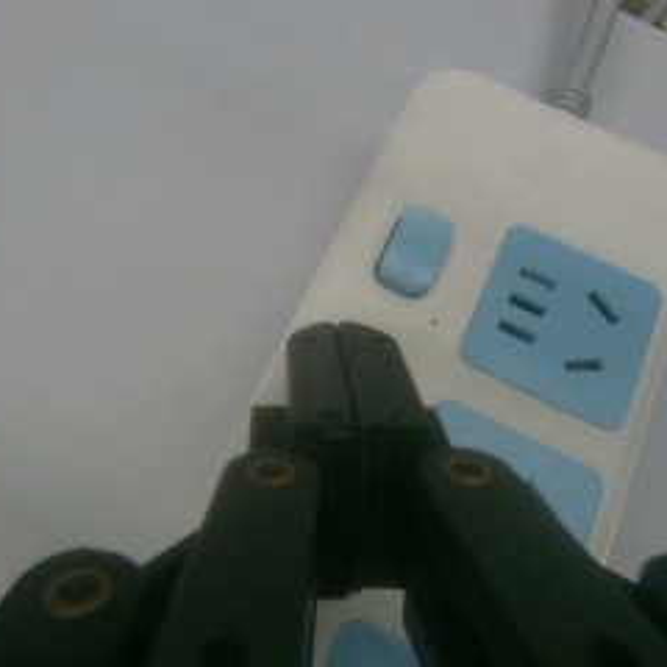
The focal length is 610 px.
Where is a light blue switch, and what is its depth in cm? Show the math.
Position in the image: (407, 268)
Endpoints: (390, 240), (441, 264)
Apparent size = sqrt((441 - 390)**2 + (264 - 240)**2) = 56 px
Physical size ~ 1.2 cm
Depth = focal length * physical size / apparent size = 610 * 1.2 / 56 = 13.1 cm
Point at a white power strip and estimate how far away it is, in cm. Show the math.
Position in the image: (509, 257)
Endpoints: (349, 217), (660, 372)
Apparent size = sqrt((660 - 349)**2 + (372 - 217)**2) = 347 px
Physical size ~ 7.1 cm
Depth = focal length * physical size / apparent size = 610 * 7.1 / 347 = 12.5 cm
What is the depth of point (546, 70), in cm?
18.3
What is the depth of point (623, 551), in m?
0.141
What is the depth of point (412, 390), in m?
0.084
